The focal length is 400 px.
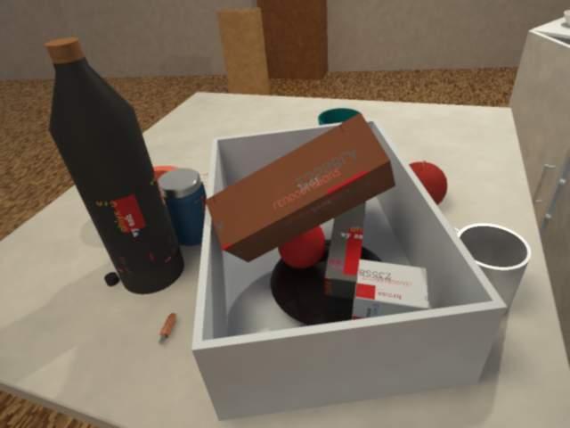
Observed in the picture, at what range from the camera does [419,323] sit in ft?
1.076

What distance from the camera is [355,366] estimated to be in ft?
1.171

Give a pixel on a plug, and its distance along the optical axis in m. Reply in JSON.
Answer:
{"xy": [167, 327], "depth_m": 0.474}

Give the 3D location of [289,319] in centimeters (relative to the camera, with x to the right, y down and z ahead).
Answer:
(0.6, 12.7, 47.8)

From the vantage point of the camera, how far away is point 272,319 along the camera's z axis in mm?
480

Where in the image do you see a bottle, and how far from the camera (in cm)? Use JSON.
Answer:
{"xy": [112, 171], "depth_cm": 42.2}

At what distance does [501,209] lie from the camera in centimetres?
61.2

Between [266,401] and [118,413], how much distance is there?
15.7cm

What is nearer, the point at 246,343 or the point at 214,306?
the point at 246,343

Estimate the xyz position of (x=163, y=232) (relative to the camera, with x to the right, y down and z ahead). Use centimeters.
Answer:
(-15.4, 2.3, 50.3)

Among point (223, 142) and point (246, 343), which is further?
point (223, 142)

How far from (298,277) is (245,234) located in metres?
0.126

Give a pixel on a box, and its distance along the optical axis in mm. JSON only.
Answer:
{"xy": [301, 190], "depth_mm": 429}

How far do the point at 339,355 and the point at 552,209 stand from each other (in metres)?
1.726

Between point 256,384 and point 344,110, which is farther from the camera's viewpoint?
point 344,110

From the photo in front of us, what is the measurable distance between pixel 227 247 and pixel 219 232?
2.1 centimetres

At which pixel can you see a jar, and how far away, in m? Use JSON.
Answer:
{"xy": [184, 204], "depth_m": 0.552}

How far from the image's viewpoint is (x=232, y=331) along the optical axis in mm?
471

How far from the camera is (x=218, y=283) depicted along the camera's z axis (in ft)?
1.472

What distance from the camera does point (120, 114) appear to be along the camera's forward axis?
411 mm

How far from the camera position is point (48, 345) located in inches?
18.91
